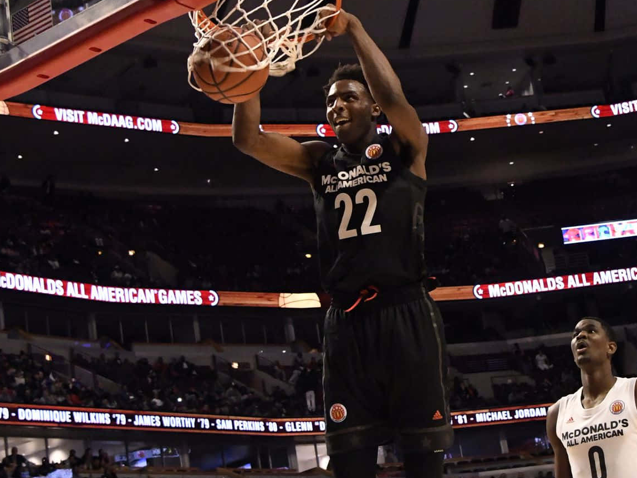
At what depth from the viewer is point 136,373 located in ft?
82.1

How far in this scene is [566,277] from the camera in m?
30.4

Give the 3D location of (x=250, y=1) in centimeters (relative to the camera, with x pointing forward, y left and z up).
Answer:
(607, 42, 148)

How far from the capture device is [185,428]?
23.8 meters

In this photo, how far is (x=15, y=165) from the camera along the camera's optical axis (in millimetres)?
29083

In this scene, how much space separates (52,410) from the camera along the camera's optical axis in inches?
842

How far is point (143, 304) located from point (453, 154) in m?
11.9

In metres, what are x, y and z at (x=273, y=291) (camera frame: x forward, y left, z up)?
(29.44, 1.36, -1.59)

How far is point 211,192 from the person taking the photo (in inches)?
1298

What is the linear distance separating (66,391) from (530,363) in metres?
14.6

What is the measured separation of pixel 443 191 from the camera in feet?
111

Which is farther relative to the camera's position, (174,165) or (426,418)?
(174,165)

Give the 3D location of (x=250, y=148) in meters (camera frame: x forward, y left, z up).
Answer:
(3.78, 0.26, 0.35)

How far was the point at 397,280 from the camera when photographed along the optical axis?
11.6 ft

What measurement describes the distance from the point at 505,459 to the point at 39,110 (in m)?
15.8

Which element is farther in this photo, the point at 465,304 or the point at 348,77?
the point at 465,304

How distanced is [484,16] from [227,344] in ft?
40.7

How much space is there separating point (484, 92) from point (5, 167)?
15.5 metres

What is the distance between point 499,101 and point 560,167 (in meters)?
4.46

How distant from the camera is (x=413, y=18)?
93.0 feet

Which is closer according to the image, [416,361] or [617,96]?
[416,361]
